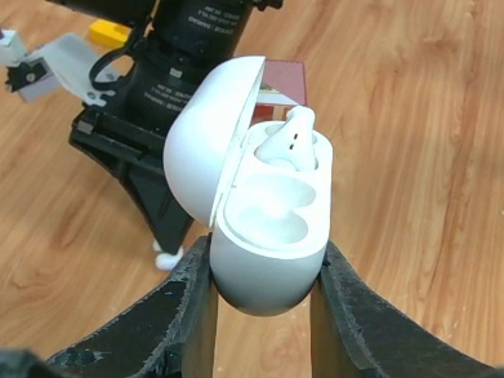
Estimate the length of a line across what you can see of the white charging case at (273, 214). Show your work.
Physical size ~ 5.4 cm
Opposite edges: (208, 76), (309, 290)
Apparent size = sqrt((309 - 208)**2 + (290 - 76)**2) = 237 px
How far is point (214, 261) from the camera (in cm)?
11.4
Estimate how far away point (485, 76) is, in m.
0.615
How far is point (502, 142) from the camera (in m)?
0.560
